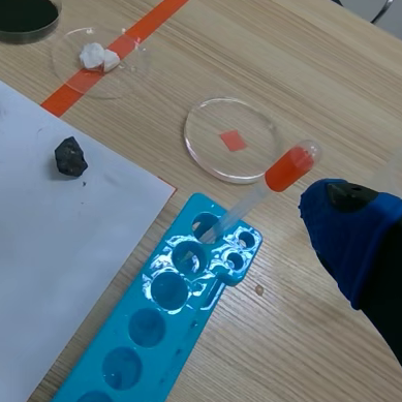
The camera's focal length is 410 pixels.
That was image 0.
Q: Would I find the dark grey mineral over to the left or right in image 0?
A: Left.
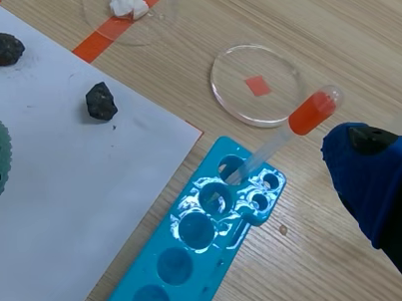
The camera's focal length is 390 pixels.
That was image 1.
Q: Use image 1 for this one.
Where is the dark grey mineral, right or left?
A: Left.
